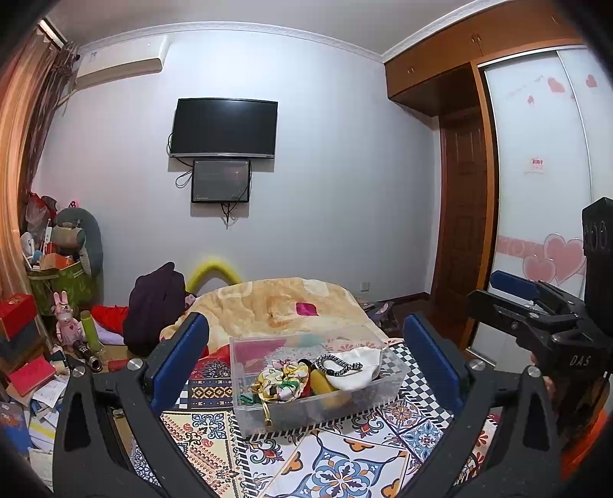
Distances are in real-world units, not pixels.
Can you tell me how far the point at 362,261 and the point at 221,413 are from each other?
6.120 feet

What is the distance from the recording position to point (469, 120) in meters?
1.63

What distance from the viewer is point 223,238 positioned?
1591 mm

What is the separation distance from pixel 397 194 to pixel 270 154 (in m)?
1.22

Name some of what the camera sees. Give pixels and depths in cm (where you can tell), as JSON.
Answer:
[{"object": "wardrobe", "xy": [544, 192]}, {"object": "yellow blanket", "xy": [276, 303], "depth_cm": 90.6}, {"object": "clear plastic box", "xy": [399, 377]}, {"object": "TV", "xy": [224, 128], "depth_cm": 138.8}, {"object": "dark garment", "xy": [153, 307], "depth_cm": 75.0}, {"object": "patterned bed cover", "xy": [337, 460]}]

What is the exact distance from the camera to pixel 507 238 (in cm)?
101.1

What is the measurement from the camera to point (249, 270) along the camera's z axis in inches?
66.87

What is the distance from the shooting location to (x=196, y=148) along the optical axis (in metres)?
1.35

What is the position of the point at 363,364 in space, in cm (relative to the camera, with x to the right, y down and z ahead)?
(8.3, 17.5, 31.3)

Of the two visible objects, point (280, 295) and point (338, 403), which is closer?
point (338, 403)

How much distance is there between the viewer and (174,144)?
1292mm

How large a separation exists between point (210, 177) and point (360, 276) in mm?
1469

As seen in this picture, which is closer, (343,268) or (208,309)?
(208,309)

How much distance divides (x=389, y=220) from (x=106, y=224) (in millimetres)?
2359

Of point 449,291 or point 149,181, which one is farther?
point 449,291

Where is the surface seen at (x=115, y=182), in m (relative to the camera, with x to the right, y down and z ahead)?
(-1.371, -0.468, 1.222)

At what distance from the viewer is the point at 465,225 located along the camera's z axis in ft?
6.14

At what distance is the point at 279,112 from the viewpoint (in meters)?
1.56
